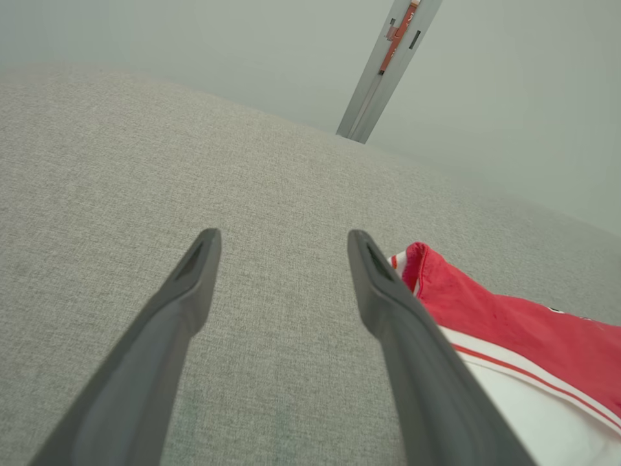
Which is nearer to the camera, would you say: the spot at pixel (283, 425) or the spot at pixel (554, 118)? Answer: the spot at pixel (283, 425)
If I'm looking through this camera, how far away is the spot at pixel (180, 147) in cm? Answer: around 28.8 cm
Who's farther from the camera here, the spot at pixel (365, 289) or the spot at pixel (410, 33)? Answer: the spot at pixel (410, 33)
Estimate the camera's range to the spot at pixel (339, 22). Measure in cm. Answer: around 61.2 cm
